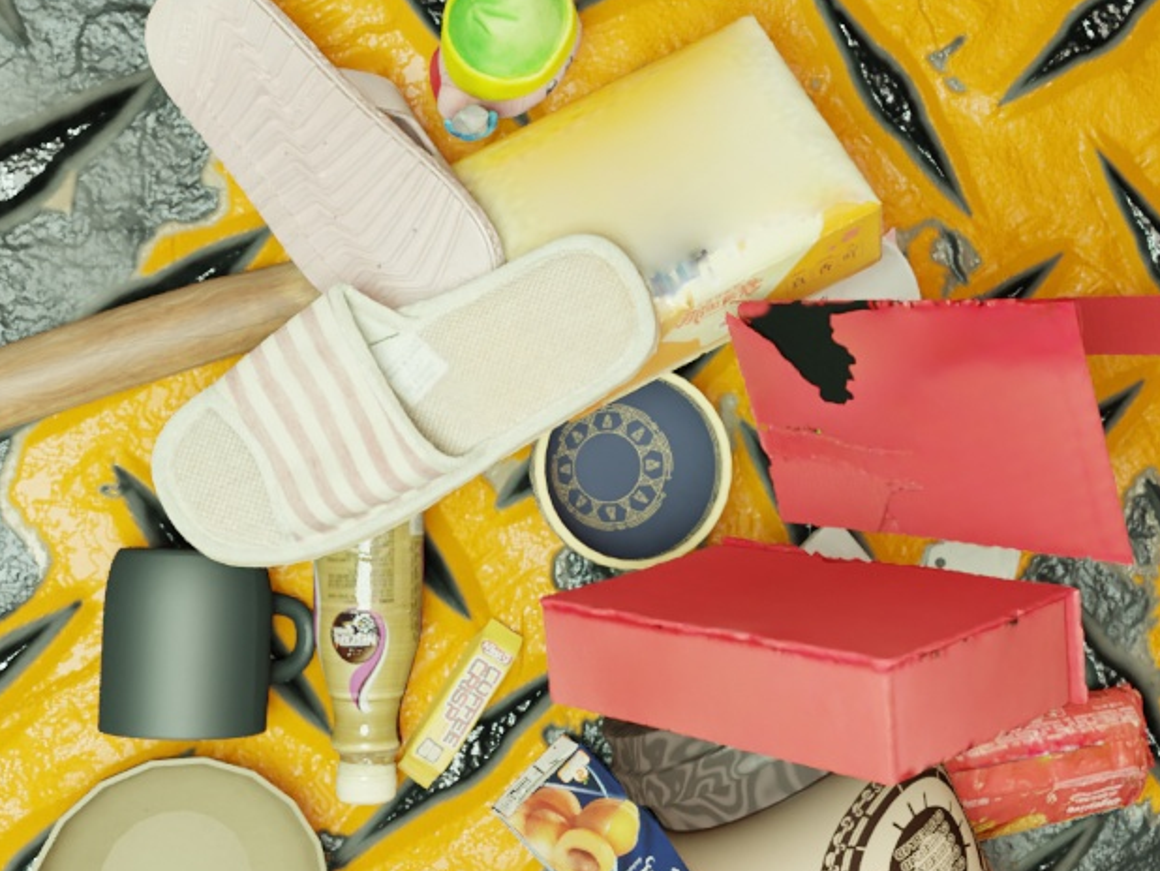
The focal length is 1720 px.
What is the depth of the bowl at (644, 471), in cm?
97.2
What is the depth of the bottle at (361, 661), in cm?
93.2
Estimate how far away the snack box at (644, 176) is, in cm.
92.1
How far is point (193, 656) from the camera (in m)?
0.861
